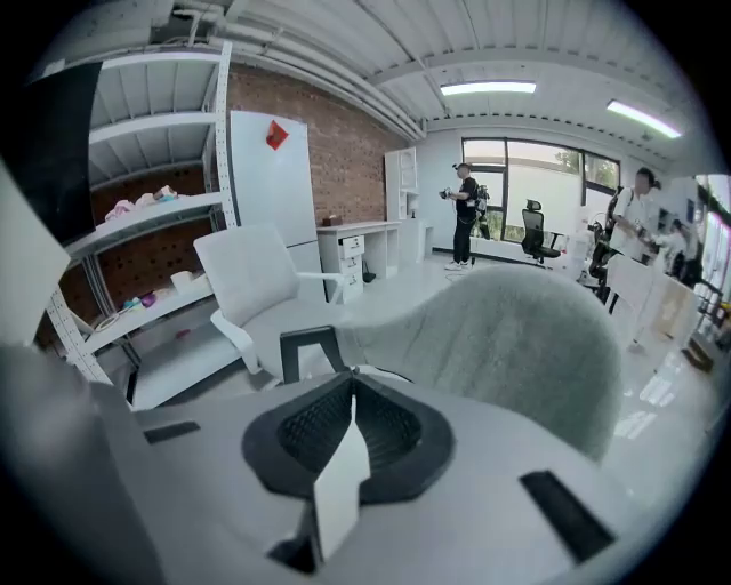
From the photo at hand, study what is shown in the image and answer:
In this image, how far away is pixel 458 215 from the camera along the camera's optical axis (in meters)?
2.196

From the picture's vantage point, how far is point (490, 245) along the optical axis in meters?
2.760

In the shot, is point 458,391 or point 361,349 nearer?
point 458,391

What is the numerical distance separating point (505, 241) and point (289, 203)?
12.342ft

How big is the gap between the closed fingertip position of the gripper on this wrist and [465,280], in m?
0.234

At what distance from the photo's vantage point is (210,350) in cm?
86.4

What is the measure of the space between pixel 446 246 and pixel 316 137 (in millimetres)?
2998

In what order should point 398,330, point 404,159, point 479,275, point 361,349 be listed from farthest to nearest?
point 404,159 > point 361,349 > point 398,330 > point 479,275

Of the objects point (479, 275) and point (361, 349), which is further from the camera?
point (361, 349)

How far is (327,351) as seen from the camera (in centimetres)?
36.1

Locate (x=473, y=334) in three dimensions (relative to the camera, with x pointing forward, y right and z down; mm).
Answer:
(228, 175, 63)

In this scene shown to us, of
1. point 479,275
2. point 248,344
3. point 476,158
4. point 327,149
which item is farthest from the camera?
point 476,158

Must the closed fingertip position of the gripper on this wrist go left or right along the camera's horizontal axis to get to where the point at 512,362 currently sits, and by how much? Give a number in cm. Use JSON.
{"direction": "right", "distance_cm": 21.0}

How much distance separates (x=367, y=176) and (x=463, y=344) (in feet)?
8.649

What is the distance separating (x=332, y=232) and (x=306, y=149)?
2.220 feet

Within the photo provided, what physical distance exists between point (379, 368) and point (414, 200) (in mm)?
3350

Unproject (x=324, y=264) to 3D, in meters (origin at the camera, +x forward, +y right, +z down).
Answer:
(1.627, -0.313, -0.270)

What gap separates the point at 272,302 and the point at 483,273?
0.935 m

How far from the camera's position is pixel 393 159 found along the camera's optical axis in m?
2.230

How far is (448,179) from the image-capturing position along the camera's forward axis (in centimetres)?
275.4

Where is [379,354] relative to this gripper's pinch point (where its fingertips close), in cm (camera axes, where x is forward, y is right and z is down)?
(23.7, 5.3, 7.6)

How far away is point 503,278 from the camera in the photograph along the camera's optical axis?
0.197 meters

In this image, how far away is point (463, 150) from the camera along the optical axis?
2.430 meters

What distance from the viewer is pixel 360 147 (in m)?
1.950

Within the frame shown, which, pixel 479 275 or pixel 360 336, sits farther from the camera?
pixel 360 336

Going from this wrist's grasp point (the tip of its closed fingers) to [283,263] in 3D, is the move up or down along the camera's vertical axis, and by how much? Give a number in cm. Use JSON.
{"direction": "up", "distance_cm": 21.4}

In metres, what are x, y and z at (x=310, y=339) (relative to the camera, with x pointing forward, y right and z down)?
(0.337, -0.096, 0.097)
